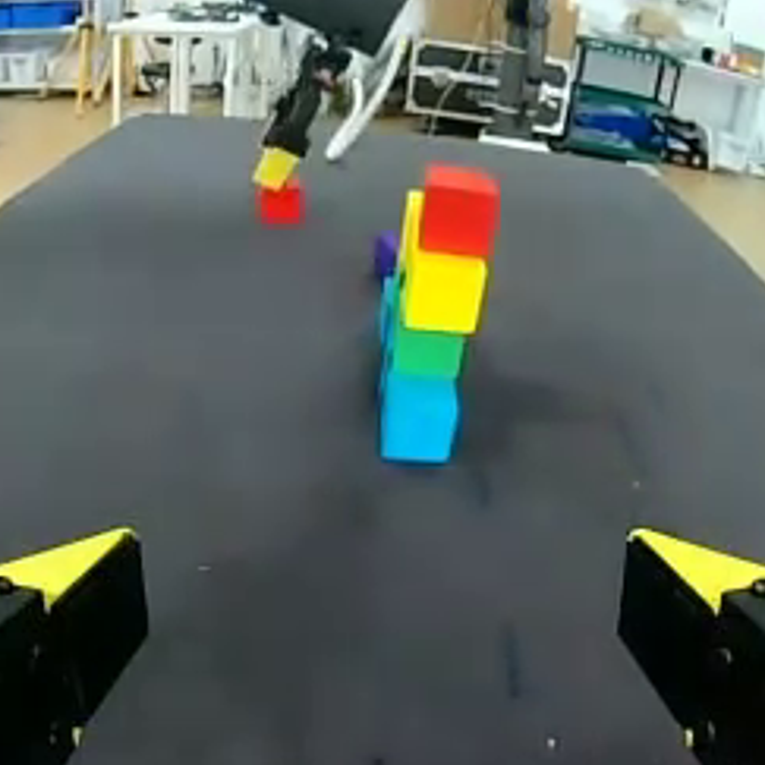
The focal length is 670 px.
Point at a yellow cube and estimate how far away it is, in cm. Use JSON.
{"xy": [445, 284], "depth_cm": 27.7}
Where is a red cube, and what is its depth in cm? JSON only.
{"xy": [461, 196], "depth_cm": 26.8}
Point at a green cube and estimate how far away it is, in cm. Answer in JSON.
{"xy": [426, 354], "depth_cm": 28.7}
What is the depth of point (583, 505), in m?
0.28
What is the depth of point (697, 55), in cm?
424.5
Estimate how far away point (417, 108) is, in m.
3.86
